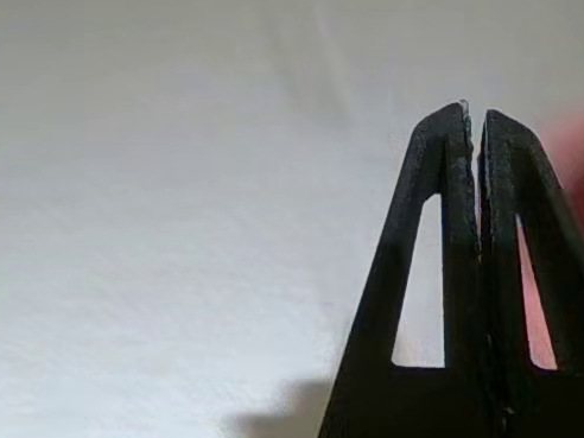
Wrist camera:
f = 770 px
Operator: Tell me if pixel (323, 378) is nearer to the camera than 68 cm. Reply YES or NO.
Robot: YES.
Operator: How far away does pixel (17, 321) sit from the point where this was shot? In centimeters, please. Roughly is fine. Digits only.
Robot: 43
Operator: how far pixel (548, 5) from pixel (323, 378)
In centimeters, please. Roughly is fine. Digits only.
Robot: 30
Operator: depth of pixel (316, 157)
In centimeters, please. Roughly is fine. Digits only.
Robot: 45
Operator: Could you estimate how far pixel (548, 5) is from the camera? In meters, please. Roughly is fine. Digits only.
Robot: 0.49
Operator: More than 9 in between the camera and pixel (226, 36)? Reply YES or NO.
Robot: YES.
